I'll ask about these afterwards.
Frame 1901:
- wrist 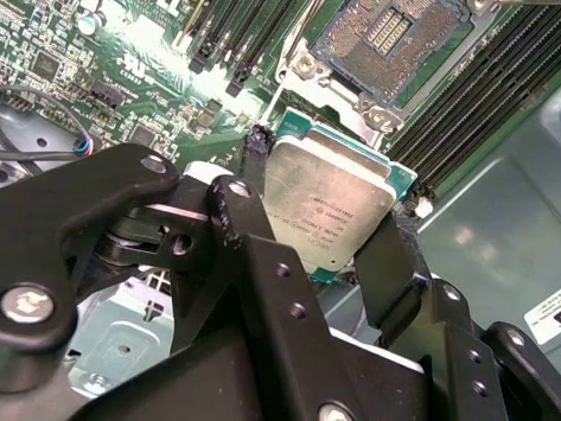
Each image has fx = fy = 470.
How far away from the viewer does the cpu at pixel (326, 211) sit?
0.148 metres

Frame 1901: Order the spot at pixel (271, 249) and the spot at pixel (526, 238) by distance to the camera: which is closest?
the spot at pixel (271, 249)

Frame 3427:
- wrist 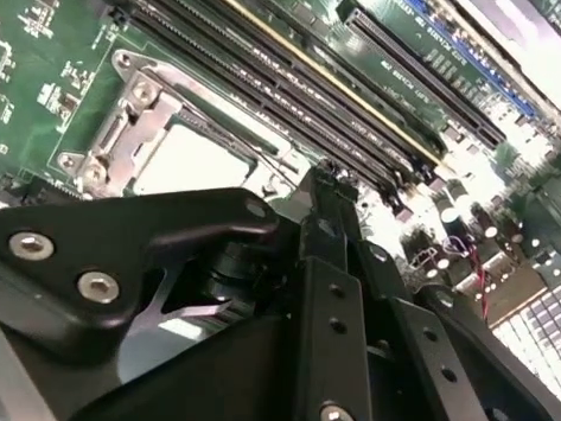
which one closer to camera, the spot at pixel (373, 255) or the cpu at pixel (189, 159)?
the spot at pixel (373, 255)

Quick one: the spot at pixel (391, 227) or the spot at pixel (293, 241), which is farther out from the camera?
the spot at pixel (391, 227)

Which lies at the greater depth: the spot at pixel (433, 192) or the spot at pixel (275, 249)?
the spot at pixel (433, 192)

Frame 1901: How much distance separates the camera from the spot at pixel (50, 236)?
0.075 metres

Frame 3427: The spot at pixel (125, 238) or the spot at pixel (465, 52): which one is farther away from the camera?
the spot at pixel (465, 52)

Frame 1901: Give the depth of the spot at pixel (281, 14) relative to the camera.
0.223 metres

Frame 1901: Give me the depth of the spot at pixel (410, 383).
0.088 metres

